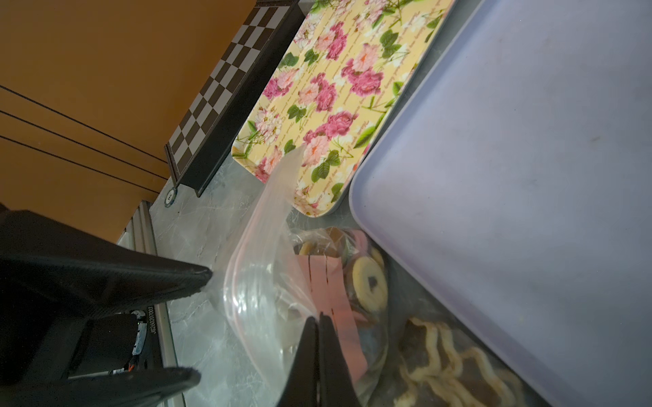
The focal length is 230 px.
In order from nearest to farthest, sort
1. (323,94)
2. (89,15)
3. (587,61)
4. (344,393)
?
(344,393)
(587,61)
(323,94)
(89,15)

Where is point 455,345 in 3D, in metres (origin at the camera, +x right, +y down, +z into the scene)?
(0.072, 0.072, 0.120)

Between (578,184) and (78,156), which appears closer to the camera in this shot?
(578,184)

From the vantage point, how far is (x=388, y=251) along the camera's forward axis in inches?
6.20

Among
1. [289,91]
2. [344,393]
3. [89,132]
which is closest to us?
[344,393]

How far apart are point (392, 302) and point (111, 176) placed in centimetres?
60.5

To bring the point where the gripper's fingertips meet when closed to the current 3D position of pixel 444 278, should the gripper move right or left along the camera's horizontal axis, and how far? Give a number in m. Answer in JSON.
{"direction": "right", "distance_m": 0.078}

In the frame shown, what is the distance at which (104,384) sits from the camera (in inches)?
3.76

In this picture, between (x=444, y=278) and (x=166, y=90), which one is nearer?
(x=444, y=278)

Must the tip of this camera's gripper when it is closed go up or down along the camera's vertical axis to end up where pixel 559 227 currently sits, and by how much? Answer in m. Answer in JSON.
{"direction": "up", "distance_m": 0.036}

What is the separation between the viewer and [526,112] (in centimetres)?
14.8

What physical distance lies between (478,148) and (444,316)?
0.349 feet

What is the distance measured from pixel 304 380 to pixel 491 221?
13.7 centimetres

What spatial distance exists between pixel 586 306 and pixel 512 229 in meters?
0.042

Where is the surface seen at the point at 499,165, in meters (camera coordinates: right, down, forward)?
(0.116, -0.020, 0.146)

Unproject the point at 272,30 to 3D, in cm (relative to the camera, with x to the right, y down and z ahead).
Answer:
(-6.9, -23.3, 33.9)

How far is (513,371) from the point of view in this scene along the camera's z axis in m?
0.110

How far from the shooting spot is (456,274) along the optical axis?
5.55 inches

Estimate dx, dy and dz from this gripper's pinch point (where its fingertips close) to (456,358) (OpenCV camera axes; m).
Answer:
(0.070, 0.025, 0.021)

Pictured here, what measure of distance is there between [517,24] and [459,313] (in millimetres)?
198

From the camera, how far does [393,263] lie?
0.545 ft

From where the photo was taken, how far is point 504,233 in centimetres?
13.4

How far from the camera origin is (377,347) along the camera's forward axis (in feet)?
0.443

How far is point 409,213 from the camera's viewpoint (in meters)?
0.169

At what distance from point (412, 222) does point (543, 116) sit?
9.8cm

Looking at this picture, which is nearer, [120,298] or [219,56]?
[120,298]

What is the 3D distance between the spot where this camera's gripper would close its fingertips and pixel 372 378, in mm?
66
